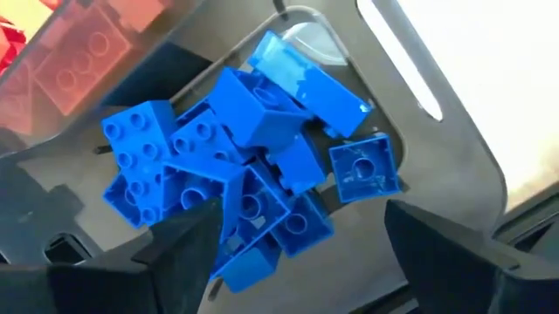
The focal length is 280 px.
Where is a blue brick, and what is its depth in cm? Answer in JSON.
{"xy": [298, 160], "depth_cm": 14.9}
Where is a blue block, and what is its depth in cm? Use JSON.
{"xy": [363, 165], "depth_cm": 15.3}
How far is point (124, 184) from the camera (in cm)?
18.1
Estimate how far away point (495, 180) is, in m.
0.167
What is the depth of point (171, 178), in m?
0.141
